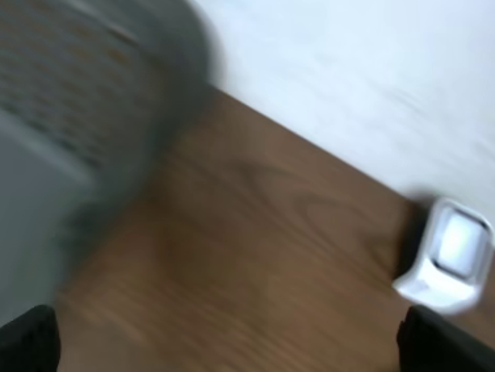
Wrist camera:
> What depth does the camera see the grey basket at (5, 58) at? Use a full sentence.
Along the camera's viewing axis, the grey basket is 15.3 inches out.
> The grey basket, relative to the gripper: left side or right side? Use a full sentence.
To reach the grey basket, the hand has to go left.
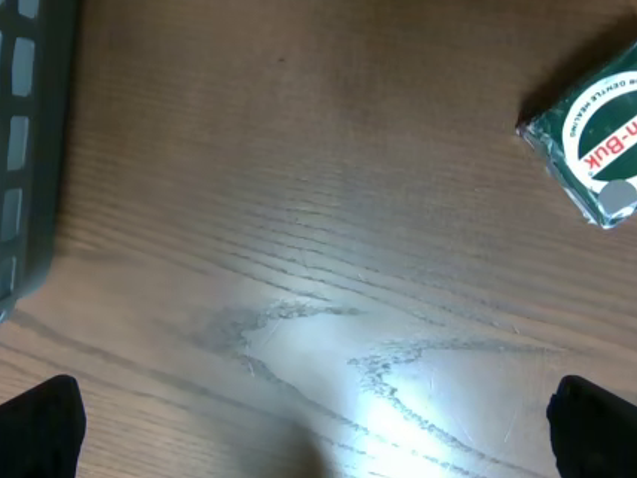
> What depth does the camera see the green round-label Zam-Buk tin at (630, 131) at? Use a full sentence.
Along the camera's viewing axis, the green round-label Zam-Buk tin is 8.4 inches out.
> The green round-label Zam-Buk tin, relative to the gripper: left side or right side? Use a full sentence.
To reach the green round-label Zam-Buk tin, the hand has to go right.
